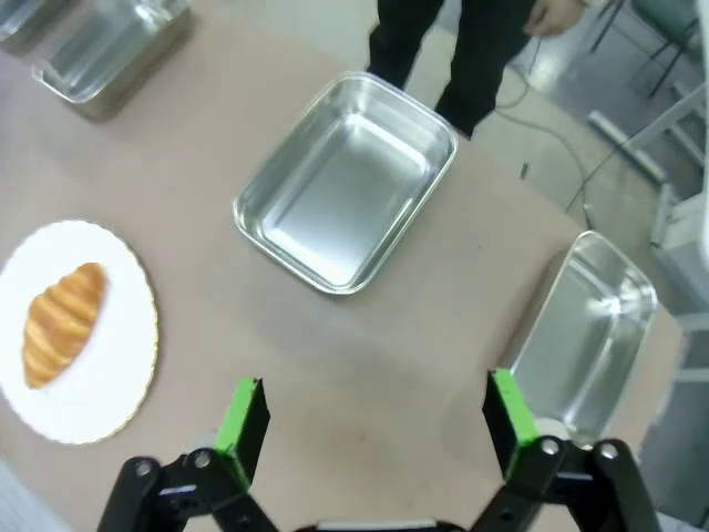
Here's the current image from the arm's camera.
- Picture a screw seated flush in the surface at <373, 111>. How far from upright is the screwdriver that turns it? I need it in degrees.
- 78°.
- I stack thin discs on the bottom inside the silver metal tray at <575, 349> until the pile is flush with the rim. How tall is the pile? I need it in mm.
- 53 mm.
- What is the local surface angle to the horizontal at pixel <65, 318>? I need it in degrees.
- 20°.
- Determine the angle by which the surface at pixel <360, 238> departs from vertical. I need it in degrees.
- 86°.
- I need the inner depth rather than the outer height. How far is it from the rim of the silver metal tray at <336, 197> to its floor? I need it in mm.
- 53 mm.
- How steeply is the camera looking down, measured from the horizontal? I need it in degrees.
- 78°.
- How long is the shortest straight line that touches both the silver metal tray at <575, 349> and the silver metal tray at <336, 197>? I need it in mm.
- 129 mm.
